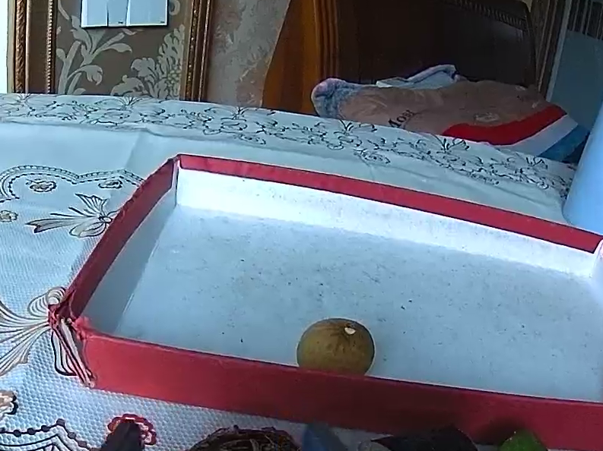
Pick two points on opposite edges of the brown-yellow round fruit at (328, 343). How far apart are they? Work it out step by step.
Physical size: about 3.0 cm
Opposite edges: (300, 340), (374, 349)
Apparent size = sqrt((374 - 300)^2 + (349 - 340)^2) = 75 px
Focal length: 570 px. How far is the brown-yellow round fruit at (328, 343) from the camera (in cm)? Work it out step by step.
Depth = focal length * physical size / apparent size = 570 * 3.0 / 75 = 22.8 cm
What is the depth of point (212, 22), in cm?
103.8
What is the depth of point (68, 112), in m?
0.545
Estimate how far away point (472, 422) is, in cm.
20.0
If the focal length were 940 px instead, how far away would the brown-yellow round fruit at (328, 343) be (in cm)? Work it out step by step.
Depth = focal length * physical size / apparent size = 940 * 3.0 / 75 = 37.6 cm
